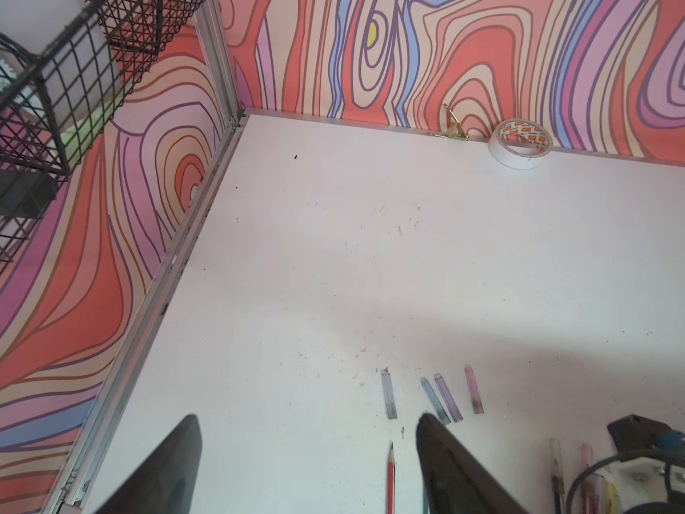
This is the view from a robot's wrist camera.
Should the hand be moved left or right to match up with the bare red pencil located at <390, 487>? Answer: right
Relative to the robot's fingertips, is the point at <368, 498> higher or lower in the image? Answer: lower
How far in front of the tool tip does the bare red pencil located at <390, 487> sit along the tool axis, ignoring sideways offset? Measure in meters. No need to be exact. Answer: 0.12 m
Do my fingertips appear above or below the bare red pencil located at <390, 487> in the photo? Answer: above
